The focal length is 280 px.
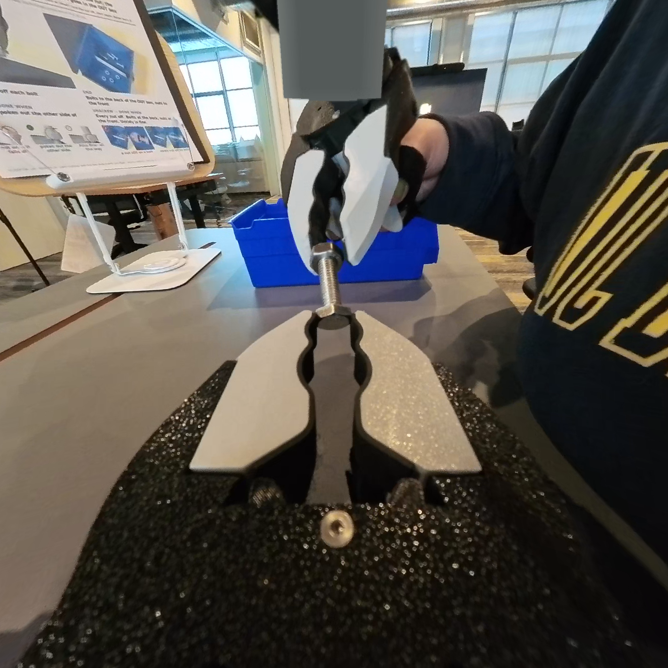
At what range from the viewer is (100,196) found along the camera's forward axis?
214.5 centimetres

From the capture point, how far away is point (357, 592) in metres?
0.04

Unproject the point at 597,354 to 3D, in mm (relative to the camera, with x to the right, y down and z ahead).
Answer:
(118, 9, 125)

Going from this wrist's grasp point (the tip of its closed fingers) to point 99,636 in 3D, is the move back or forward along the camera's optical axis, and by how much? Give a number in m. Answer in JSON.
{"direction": "back", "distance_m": 0.105}

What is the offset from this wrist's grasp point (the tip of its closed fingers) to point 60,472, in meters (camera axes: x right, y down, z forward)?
(-0.191, 0.106, 0.051)

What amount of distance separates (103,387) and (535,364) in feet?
1.18

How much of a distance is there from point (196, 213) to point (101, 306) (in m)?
3.11

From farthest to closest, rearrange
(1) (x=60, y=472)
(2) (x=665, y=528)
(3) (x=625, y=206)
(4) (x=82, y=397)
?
(4) (x=82, y=397), (1) (x=60, y=472), (3) (x=625, y=206), (2) (x=665, y=528)

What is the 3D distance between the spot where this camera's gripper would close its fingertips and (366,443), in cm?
8.3

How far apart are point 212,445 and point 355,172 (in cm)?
14.9

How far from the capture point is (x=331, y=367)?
276mm

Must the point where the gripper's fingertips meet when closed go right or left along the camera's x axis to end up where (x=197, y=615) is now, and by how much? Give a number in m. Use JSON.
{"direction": "left", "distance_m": 0.020}

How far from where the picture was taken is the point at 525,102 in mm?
4926

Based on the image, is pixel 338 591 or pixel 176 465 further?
pixel 176 465

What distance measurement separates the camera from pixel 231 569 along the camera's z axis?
0.04 m

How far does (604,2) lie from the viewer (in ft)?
13.53

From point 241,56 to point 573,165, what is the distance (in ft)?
22.90

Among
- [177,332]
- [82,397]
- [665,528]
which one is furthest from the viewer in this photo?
[177,332]

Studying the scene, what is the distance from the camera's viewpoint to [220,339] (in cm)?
33.0

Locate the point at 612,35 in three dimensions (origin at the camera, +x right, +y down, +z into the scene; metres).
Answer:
(0.170, -0.182, 0.170)

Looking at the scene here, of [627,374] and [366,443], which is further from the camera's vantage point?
[627,374]

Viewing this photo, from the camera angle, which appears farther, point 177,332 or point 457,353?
point 177,332

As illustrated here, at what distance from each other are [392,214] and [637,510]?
18.5 centimetres

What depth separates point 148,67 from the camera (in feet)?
1.55

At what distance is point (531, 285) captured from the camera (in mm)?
426

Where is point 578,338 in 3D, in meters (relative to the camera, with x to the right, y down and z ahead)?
(0.119, 0.002, 0.136)

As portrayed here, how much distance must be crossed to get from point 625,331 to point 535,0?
22.696 ft
